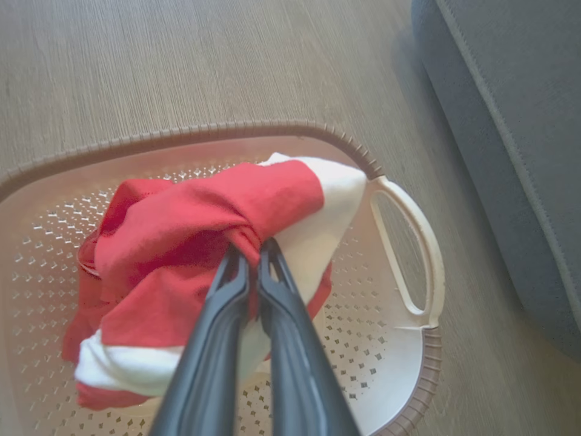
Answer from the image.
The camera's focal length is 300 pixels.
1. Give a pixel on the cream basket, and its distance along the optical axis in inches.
[179, 136], 7.6 inches
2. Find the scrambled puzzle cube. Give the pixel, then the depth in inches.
Not in view.
